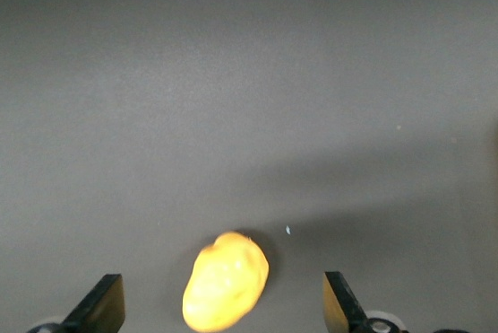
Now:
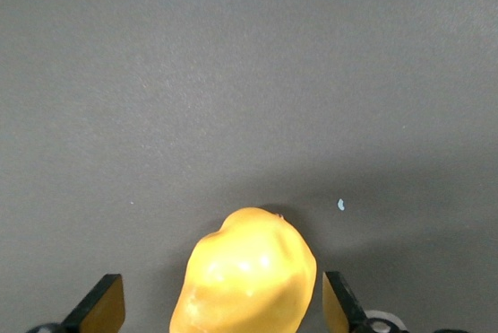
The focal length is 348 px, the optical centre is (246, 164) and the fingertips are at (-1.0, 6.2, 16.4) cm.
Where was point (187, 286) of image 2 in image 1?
[192, 281]
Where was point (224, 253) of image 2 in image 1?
[215, 261]
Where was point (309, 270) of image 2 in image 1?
[263, 273]
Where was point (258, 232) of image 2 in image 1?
[235, 249]
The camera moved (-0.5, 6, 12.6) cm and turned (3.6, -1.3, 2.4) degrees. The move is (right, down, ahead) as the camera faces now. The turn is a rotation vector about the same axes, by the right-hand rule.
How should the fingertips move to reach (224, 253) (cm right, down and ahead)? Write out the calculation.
In image 1: (215, 261)
Lens distortion: small
Corrected for the turn = (215, 261) rotated by (-3.6, 1.3, -2.4) degrees = (227, 286)
Parallax in y = 286 - 253 = 33 px
Pixels from centre = 286 - 164 = 122 px
Depth = (focal length × move down - pixels from centre × move ahead) / parallax = (348 × 6 - 122 × 12.6) / 33 = (2088 - 1537.2) / 33 = 550.8 / 33 = 16.7 cm
Right of the camera = (x - centre x) × depth / focal length = (224 - 246) × 16.7 / 348 = -1.1 cm
Down from the camera = (y - centre y) × depth / focal length = (253 - 164) × 16.7 / 348 = 4.3 cm
Offset = (right, down, depth) - fingertips = (-1.1, 4.3, 16.7) - (-1.0, 6.2, 16.4) = (-0.1, -1.9, 0.3) cm
Between the fingers? no
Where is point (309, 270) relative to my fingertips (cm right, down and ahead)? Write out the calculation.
In image 1: (263, 273)
Lens distortion: small
Corrected for the turn = (263, 273) rotated by (-3.6, 1.3, -2.4) degrees = (277, 297)
Parallax in x = 277 - 309 = -32 px
Pixels from centre = 277 - 246 = 31 px
Depth = (focal length × move right - pixels from centre × move ahead) / parallax = (348 × (-0.5) - 31 × 12.6) / (-32) = (-174 - 390.6) / (-32) = -564.6 / (-32) = 17.6 cm
Right of the camera = (x - centre x) × depth / focal length = (309 - 246) × 17.6 / 348 = 3.2 cm
Down from the camera = (y - centre y) × depth / focal length = (270 - 164) × 17.6 / 348 = 5.4 cm
Offset = (right, down, depth) - fingertips = (3.2, 5.4, 17.6) - (-1.0, 6.2, 16.4) = (4.2, -0.8, 1.2) cm
Between the fingers? maybe
